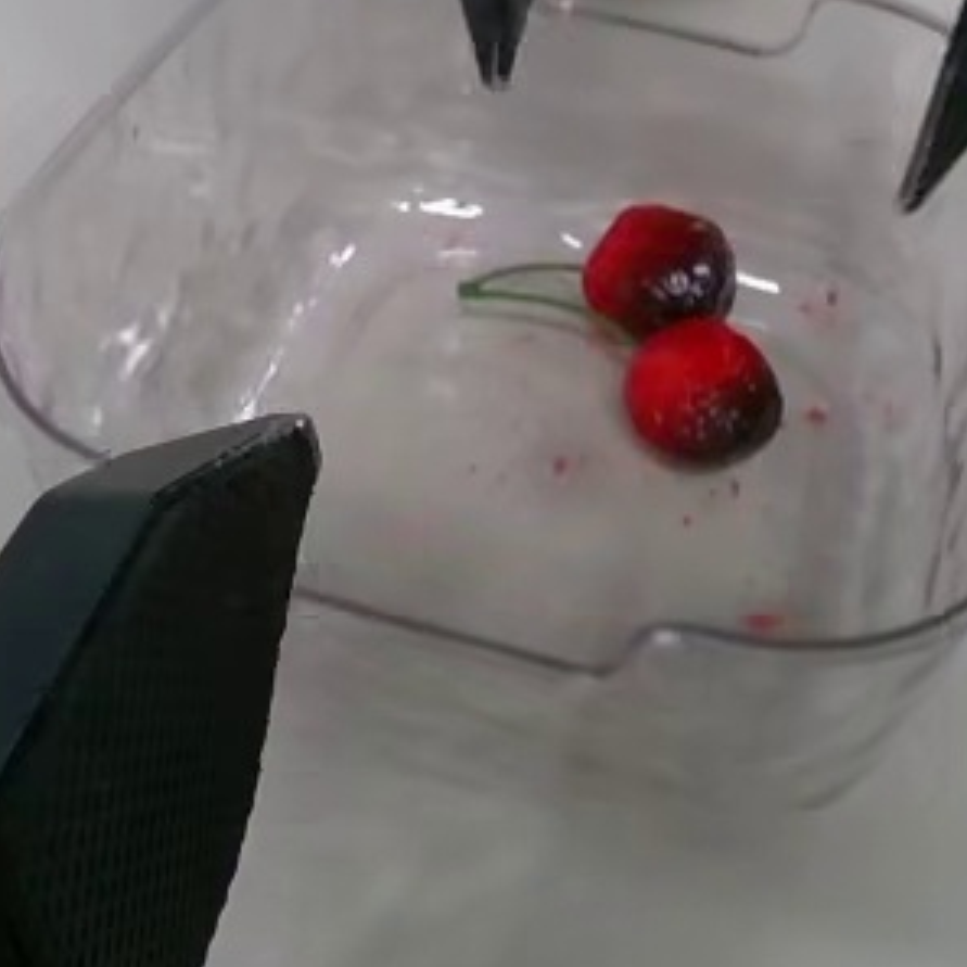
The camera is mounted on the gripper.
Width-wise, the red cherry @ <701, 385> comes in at 3 cm.
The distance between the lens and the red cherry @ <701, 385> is 25 cm.
